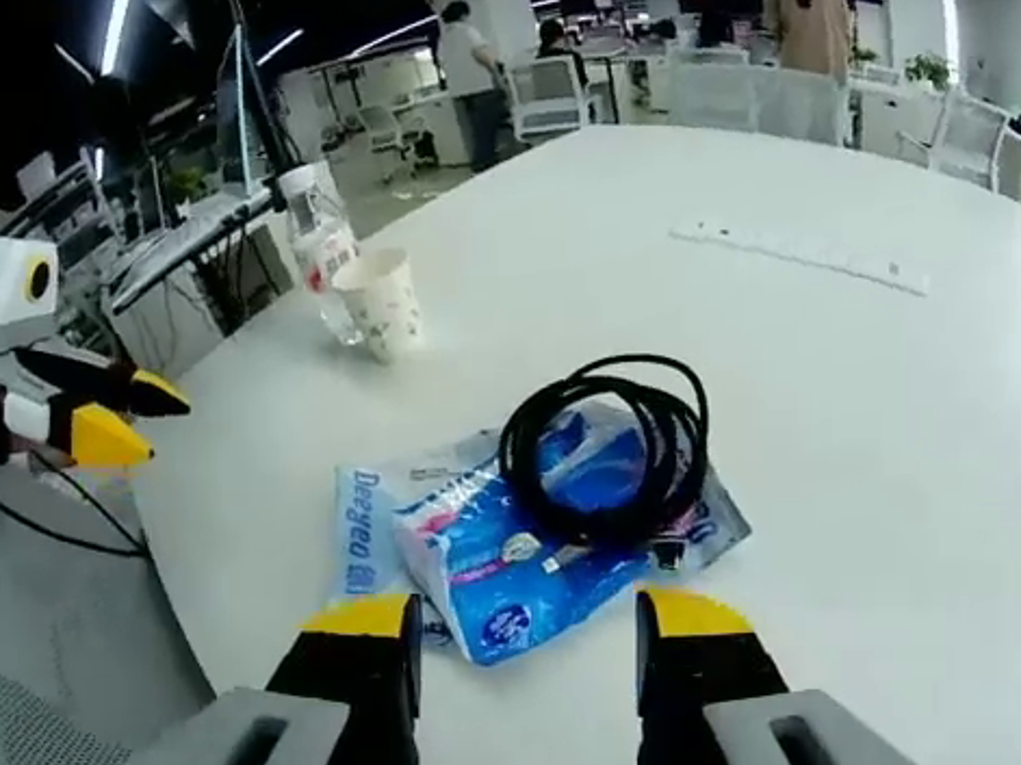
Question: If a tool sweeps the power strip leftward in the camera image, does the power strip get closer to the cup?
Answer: yes

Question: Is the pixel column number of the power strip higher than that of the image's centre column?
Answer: yes

